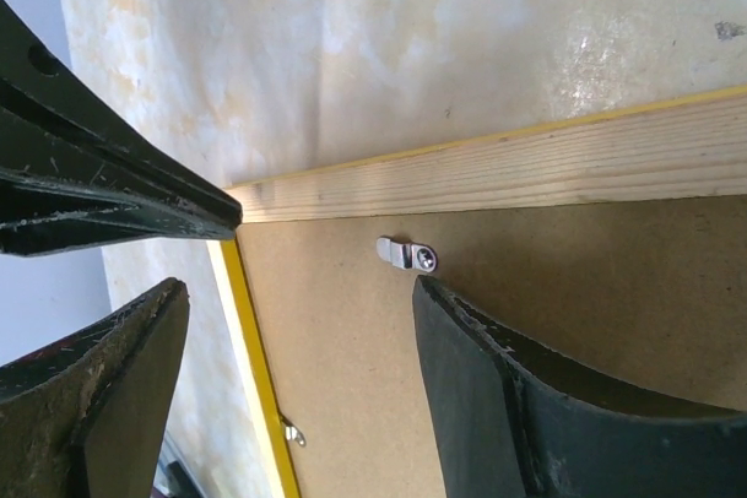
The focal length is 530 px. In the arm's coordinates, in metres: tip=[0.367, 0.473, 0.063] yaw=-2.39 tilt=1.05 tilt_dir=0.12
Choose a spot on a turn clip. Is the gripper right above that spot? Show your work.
Turn clip: pixel (404, 253)
Spot straight below the gripper: (379, 261)
Gap right in the image ≈ 0.012 m
Gap up in the image ≈ 0.007 m
Image right, in the arm's axes = (cos(yaw), sin(yaw)) = (cos(-2.39), sin(-2.39)) = (-0.731, -0.683)
Image up, in the arm's axes = (-sin(yaw), cos(yaw)) = (0.683, -0.731)
Move = gap right × image right + gap up × image up = 0.012 × (-0.731, -0.683) + 0.007 × (0.683, -0.731) = (-0.004, -0.013) m
Target = tip + move = (0.367, 0.473) + (-0.004, -0.013) = (0.363, 0.460) m
Length of the move = √((-0.004)² + (-0.013)²) = 0.014 m
Lined up (within 0.02 m)? 0.014 < 0.02, so yes
